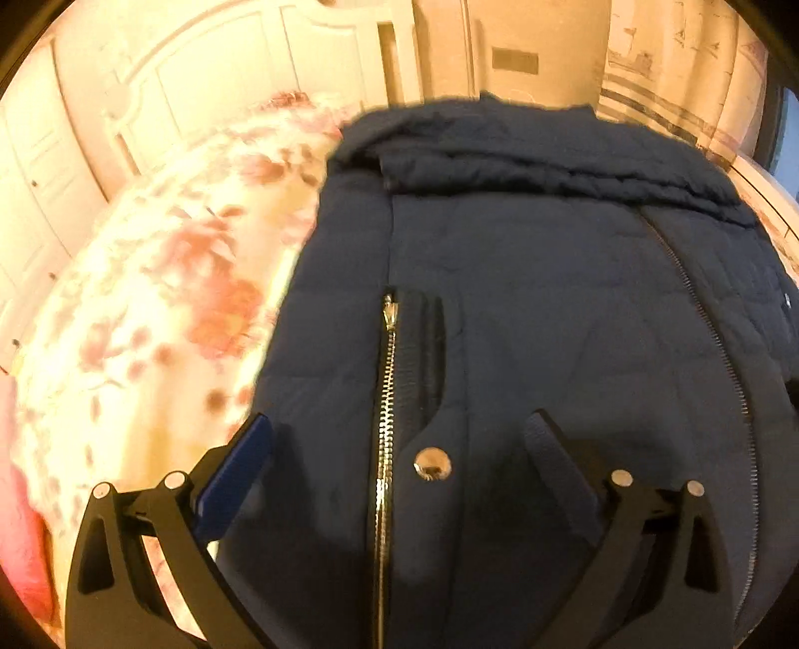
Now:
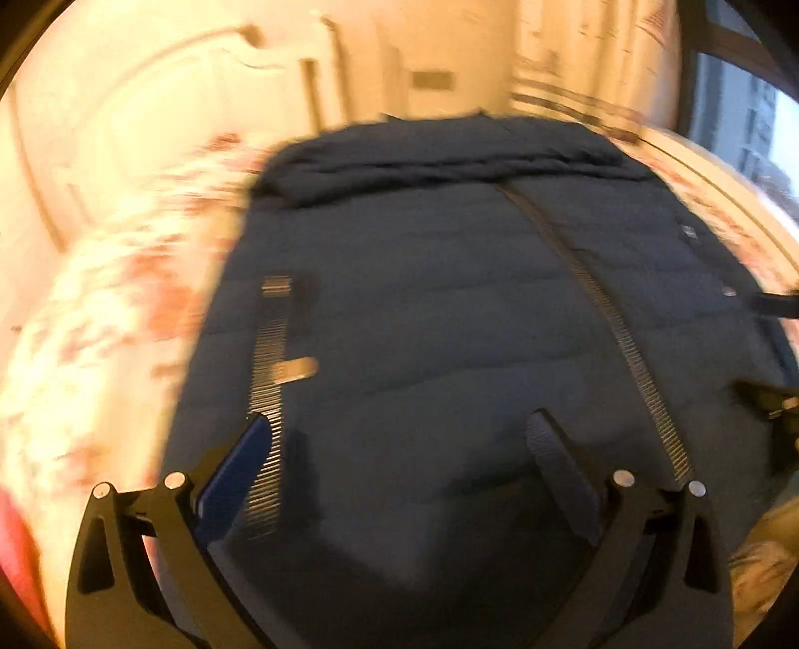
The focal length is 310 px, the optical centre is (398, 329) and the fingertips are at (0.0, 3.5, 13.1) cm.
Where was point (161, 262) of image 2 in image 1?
[217, 248]
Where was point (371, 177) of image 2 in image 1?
[500, 173]
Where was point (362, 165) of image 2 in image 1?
[487, 155]
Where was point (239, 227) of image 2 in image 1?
[322, 206]
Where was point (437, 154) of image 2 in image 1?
[574, 159]
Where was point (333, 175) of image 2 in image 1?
[451, 160]
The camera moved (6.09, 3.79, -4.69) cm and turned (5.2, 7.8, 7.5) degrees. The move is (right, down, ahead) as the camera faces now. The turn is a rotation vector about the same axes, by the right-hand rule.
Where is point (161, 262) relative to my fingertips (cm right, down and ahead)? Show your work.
Match in image 1: (217, 248)
Lens distortion: too large to triangulate
Estimated depth ≈ 22.5 cm
Right of the camera ≈ -22.5 cm
Down from the camera ≈ -6.3 cm
From the fingertips = (right, down, depth) − fingertips = (-22.5, -6.3, 22.5) − (0.0, 3.5, 13.1) = (-22.5, -9.8, 9.4) cm
Between the fingers? no
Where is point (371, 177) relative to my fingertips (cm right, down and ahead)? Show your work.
Match in image 1: (500, 173)
Lens distortion: too large to triangulate
Estimated depth ≈ 27.1 cm
Right of the camera ≈ -2.6 cm
Down from the camera ≈ -14.5 cm
From the fingertips = (right, down, depth) − fingertips = (-2.6, -14.5, 27.1) − (0.0, 3.5, 13.1) = (-2.6, -18.0, 14.0) cm
Between the fingers? no
